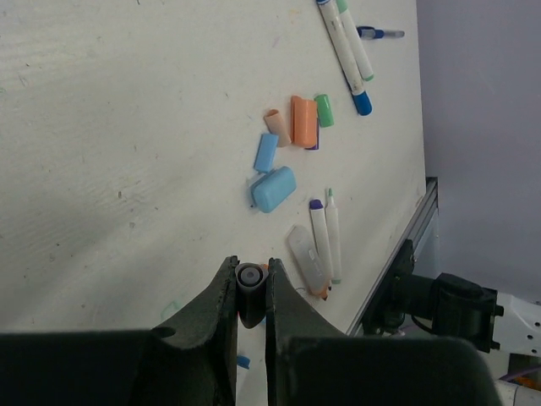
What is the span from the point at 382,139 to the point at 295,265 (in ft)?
0.805

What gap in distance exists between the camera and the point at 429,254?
724 mm

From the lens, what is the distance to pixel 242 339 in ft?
0.887

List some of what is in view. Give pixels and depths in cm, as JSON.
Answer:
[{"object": "small dark pen cap", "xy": [249, 282], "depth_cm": 11.5}, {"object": "table", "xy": [128, 127], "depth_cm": 17.8}]

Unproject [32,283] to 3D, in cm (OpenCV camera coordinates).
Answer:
(-11.3, 3.6, 15.1)

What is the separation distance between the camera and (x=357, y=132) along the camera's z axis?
0.397m

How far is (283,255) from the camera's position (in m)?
0.304

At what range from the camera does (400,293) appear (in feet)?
1.632

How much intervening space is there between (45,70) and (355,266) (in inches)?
15.00

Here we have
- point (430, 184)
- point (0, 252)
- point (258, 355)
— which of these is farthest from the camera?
point (430, 184)

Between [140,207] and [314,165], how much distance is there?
0.615ft

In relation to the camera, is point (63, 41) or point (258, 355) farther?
point (258, 355)

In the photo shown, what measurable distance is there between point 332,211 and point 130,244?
219 mm

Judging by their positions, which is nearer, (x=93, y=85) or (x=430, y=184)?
(x=93, y=85)

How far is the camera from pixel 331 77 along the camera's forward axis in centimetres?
33.8

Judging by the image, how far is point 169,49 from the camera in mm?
193

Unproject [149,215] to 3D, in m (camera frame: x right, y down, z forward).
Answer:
(-0.075, 0.006, 0.194)

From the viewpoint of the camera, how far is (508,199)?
640 millimetres
